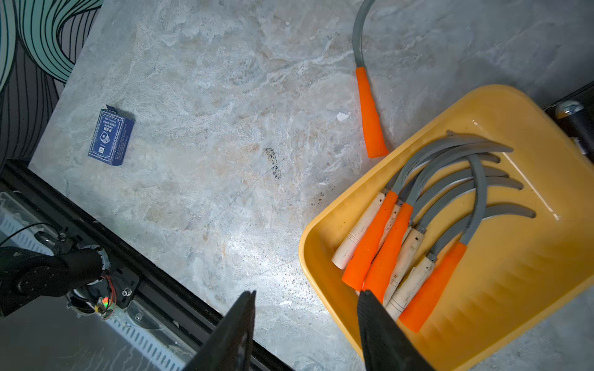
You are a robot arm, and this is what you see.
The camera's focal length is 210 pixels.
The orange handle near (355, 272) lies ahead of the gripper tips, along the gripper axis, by 0.156 metres.
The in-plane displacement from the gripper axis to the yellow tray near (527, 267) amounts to 0.319 metres to the right and 0.145 metres down.
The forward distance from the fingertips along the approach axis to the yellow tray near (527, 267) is 0.156 metres.
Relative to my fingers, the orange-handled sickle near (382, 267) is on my right.
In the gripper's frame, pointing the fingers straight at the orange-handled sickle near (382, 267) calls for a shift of 0.112 metres to the right and 0.145 metres down.
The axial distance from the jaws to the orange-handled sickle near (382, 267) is 0.155 metres.
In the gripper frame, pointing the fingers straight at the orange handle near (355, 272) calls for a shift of 0.076 metres to the right and 0.156 metres down.
